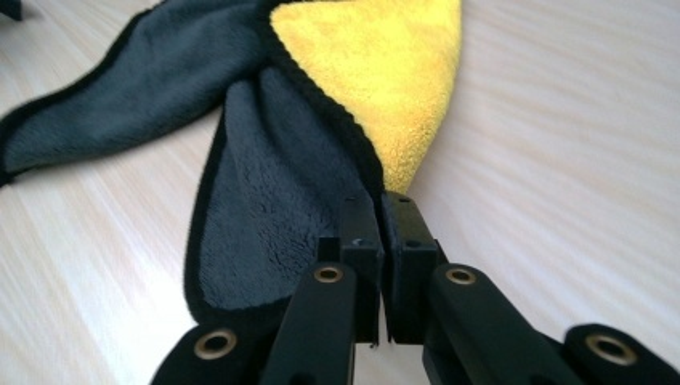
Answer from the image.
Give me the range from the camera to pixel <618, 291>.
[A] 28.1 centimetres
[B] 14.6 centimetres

B

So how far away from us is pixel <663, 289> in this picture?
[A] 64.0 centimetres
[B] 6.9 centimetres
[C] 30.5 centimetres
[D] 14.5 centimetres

D

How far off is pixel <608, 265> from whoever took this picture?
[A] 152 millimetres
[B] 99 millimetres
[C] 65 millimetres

A

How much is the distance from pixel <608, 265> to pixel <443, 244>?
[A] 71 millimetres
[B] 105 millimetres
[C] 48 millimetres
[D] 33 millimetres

A

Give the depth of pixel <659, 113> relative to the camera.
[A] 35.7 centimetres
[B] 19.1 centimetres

B

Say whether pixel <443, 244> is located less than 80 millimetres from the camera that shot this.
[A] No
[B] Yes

A

